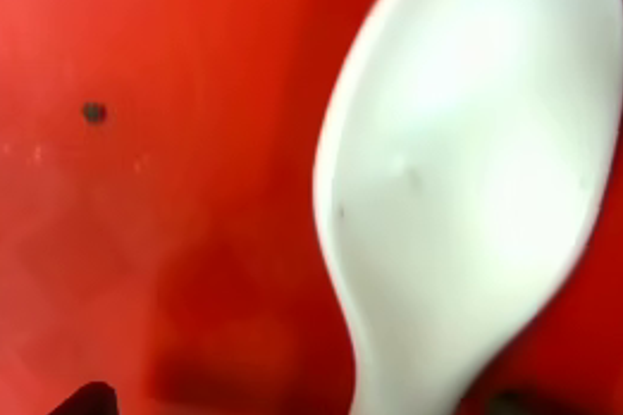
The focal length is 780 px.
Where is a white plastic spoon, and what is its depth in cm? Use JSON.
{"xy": [476, 103], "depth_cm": 8.3}
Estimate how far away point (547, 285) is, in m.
0.086
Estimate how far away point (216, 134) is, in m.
0.091
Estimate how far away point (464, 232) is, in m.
0.085
